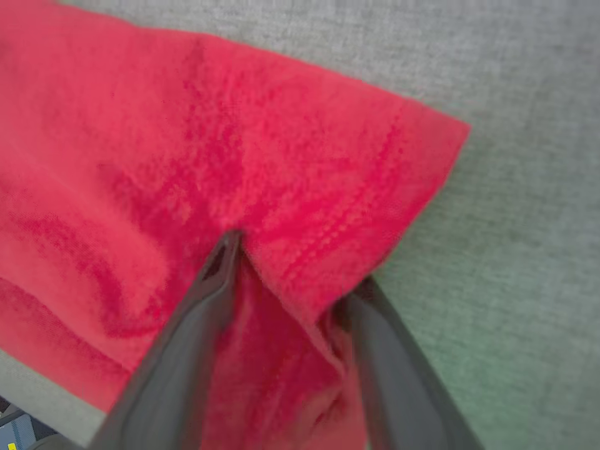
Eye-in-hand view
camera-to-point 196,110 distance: 96 mm
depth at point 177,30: 95 mm
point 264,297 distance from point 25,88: 121 mm
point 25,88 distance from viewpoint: 107 mm
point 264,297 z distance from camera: 98 mm
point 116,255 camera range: 112 mm
